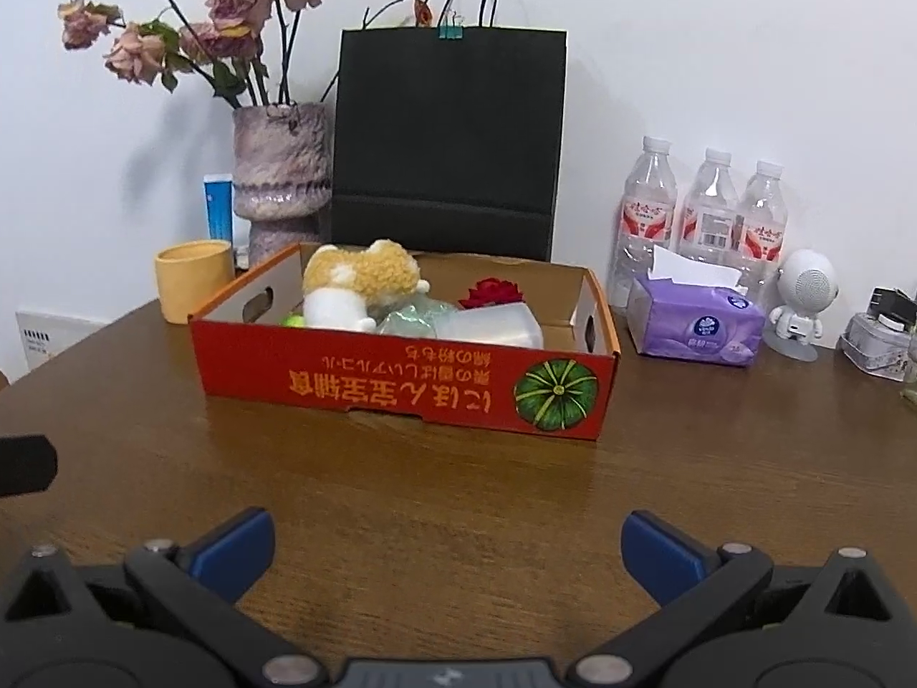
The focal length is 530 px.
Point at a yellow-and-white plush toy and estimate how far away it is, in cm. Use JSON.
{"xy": [343, 282], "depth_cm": 44.4}
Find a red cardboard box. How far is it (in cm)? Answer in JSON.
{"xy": [550, 392], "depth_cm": 37.4}
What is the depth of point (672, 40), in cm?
51.0
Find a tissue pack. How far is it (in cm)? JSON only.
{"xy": [673, 321], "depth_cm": 51.1}
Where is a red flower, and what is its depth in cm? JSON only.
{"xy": [491, 292], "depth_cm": 48.7}
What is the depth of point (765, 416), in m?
0.44
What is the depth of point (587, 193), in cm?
63.4
